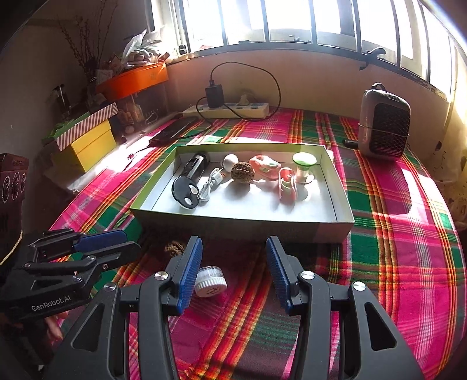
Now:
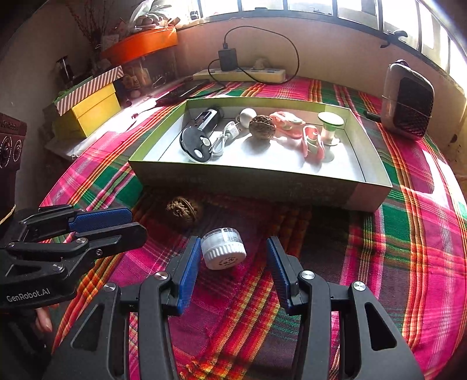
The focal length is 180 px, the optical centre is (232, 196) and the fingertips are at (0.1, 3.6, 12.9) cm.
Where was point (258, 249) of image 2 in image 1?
[237, 282]
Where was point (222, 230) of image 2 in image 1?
[207, 268]
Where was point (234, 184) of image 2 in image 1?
[218, 228]
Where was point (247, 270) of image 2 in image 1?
[229, 297]
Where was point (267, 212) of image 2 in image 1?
[244, 251]
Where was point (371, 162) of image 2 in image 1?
[339, 198]
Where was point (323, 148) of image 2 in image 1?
[295, 190]
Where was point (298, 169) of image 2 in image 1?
[272, 212]
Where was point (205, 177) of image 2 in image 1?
[193, 224]
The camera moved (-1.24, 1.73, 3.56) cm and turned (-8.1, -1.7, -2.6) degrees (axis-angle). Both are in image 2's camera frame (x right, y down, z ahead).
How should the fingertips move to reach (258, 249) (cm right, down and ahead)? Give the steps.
In image 1: (237, 282)
Lens distortion: too large to triangulate
Estimated depth ≈ 12.8 cm
Right of the camera ≈ 2.0 cm
Down from the camera ≈ 3.9 cm
Offset = (right, down, depth) − fingertips = (2.0, 3.9, 12.8) − (0.1, 3.6, 12.9) = (1.9, 0.3, -0.1) cm
Would closing now pinch that exact spot? yes
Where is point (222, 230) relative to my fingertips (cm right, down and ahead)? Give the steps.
In image 1: (207, 268)
Lens distortion: too large to triangulate
Estimated depth ≈ 11.4 cm
Right of the camera = (x − centre x) × depth ÷ focal length = (222 − 232) × 11.4 ÷ 180 = -0.6 cm
Down from the camera = (y − centre y) × depth ÷ focal length = (230 − 196) × 11.4 ÷ 180 = 2.2 cm
Offset = (right, down, depth) − fingertips = (-0.6, 2.2, 11.4) − (0.1, 3.6, 12.9) = (-0.7, -1.4, -1.5) cm
Would closing now pinch that exact spot? maybe
